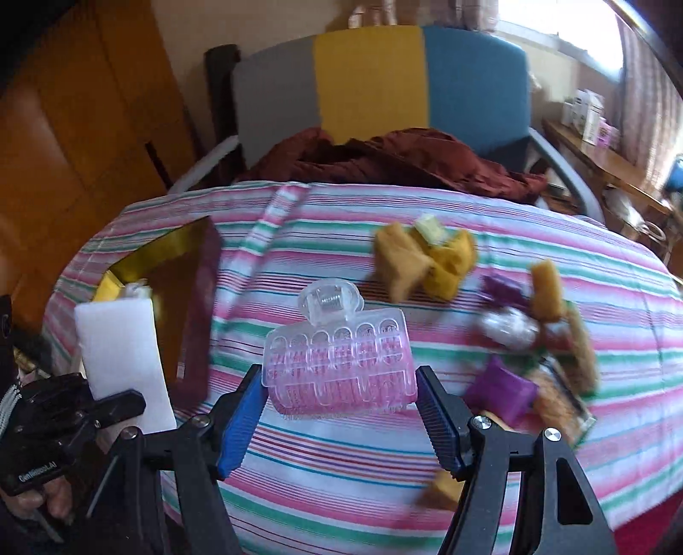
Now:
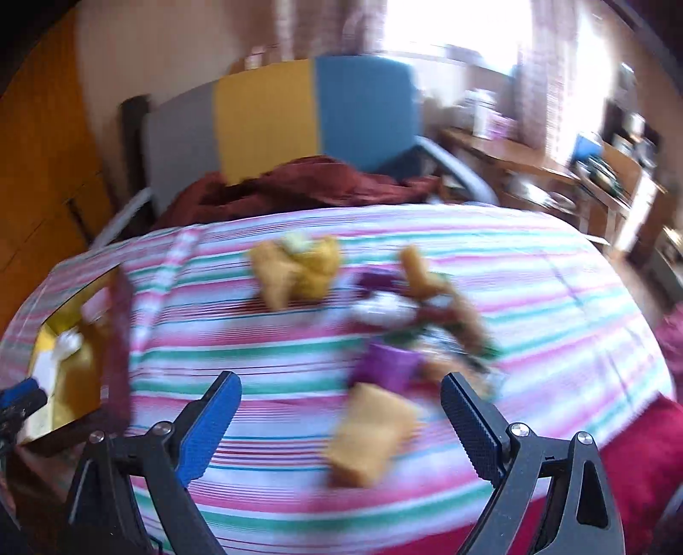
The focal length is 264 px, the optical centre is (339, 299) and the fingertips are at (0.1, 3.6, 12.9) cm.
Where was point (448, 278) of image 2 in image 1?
[572, 306]
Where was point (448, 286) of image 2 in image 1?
[571, 315]
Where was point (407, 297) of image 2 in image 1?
[531, 317]
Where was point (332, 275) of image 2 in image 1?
[462, 275]
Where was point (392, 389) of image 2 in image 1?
[502, 417]
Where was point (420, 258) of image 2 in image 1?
[555, 278]
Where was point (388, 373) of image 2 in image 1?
[504, 399]
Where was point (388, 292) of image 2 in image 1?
[514, 308]
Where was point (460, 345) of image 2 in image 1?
[567, 381]
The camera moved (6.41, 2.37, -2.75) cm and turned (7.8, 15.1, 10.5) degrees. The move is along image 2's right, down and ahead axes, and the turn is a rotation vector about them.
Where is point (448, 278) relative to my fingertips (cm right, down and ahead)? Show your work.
Match in image 1: (572, 306)
Lens distortion: too large to triangulate
Depth by eye ≈ 27.9 cm
Right of the camera ≈ 12.3 cm
Down from the camera ≈ -2.4 cm
From the fingertips = (right, down, depth) - fingertips = (12.3, -2.4, 27.9) - (0.1, 3.6, 12.9) = (12.2, -6.0, 15.0) cm
Between the fingers? no
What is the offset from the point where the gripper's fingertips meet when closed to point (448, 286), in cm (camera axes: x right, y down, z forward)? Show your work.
Match in image 1: (571, 315)
Lens distortion: too large to triangulate
Depth by eye ≈ 27.6 cm
Right of the camera ≈ 12.2 cm
Down from the camera ≈ -1.4 cm
From the fingertips = (right, down, depth) - fingertips = (12.2, -1.4, 27.6) - (0.1, 3.6, 12.9) = (12.1, -5.0, 14.7) cm
Between the fingers? no
